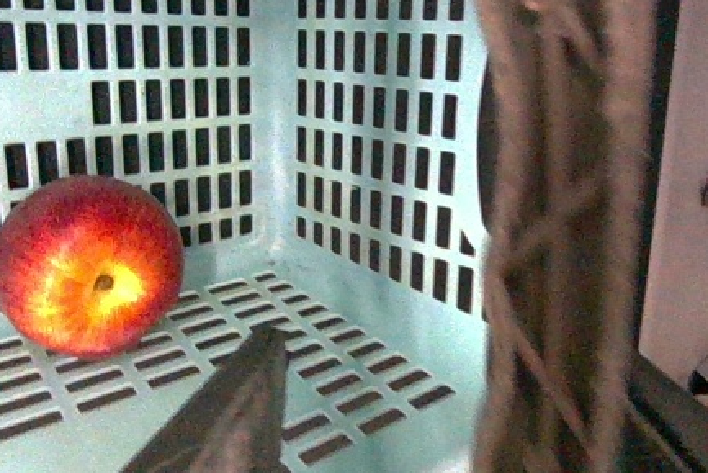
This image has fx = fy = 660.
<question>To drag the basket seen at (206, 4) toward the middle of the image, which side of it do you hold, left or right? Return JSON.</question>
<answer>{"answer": "right"}</answer>
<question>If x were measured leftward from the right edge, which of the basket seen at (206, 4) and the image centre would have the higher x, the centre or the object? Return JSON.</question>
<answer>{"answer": "the object"}</answer>
